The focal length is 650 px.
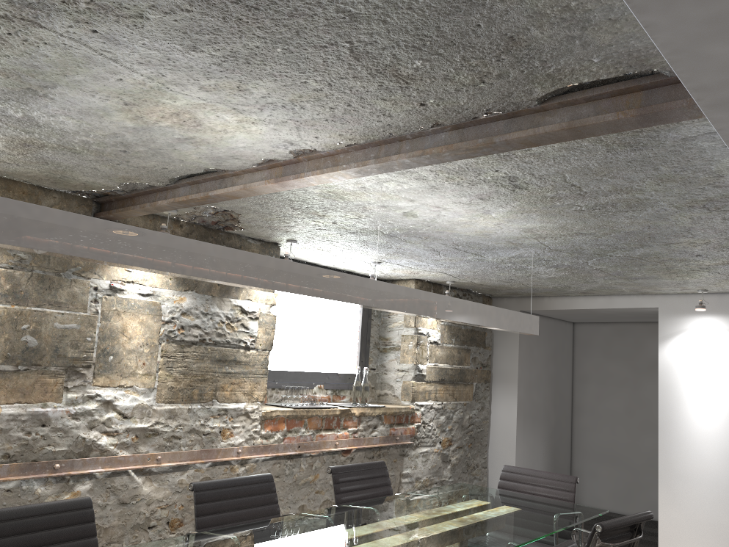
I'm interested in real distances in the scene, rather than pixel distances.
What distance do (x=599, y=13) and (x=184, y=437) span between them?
124 inches

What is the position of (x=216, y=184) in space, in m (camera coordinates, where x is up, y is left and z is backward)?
(0.38, 0.63, -2.80)

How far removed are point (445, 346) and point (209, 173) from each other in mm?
3552

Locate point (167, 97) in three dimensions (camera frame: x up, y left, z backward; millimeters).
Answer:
(528, 589, -1953)

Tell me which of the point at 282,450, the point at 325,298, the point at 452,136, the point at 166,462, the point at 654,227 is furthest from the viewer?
the point at 282,450

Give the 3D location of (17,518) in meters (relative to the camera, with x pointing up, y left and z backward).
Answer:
(-0.84, 1.18, -2.22)

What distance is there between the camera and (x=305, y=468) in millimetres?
4426

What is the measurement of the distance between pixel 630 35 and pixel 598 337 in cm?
627

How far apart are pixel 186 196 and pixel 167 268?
3.36ft

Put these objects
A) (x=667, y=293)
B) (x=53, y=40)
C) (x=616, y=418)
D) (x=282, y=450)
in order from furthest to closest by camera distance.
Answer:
(x=616, y=418)
(x=667, y=293)
(x=282, y=450)
(x=53, y=40)

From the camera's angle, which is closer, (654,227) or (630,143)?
(630,143)

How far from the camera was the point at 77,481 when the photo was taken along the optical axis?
323cm

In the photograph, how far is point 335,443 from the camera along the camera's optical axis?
4.63m

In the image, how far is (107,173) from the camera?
285cm

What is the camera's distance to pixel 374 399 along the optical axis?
564 centimetres

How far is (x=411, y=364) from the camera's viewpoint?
552 centimetres

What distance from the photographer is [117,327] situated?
342 cm

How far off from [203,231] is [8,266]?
1.12m

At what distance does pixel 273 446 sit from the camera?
418cm

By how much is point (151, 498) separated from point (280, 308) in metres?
1.71

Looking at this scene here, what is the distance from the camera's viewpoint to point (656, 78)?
164cm

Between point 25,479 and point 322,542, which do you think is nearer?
point 322,542
